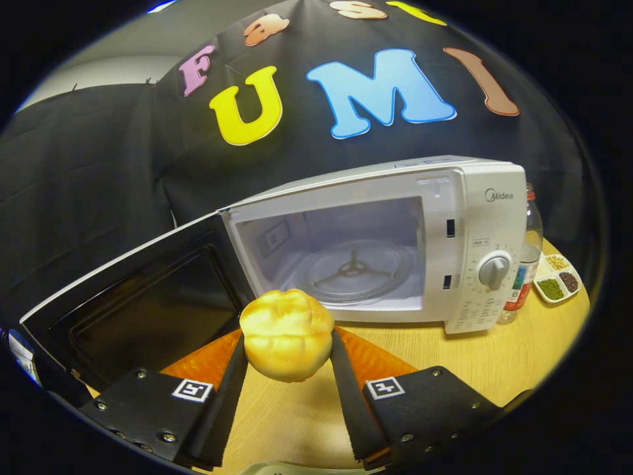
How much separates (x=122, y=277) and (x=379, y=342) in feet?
1.07

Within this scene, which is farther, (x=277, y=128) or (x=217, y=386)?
(x=277, y=128)

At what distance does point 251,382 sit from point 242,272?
199mm

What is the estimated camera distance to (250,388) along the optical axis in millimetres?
212

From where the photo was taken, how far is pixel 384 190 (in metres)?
0.19

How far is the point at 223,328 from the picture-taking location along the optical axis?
28.4 centimetres

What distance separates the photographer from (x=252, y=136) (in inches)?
23.13

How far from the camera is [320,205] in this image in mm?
226

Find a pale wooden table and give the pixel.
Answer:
[284,422]

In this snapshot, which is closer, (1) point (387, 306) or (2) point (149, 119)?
(1) point (387, 306)

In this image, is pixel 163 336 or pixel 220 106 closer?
pixel 163 336

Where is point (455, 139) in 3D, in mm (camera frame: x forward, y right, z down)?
(383, 342, -268)

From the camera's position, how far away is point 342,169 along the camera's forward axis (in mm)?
540

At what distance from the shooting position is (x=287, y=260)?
1.368 feet

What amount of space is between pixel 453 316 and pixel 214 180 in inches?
32.04

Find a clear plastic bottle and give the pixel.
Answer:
[526,264]

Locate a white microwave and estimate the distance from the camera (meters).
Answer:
[455, 217], 0.173 meters

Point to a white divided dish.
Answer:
(560, 280)

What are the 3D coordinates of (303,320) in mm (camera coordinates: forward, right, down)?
(119, -7, 56)

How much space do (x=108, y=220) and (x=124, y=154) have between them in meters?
0.36

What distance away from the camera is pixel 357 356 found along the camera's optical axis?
97 millimetres
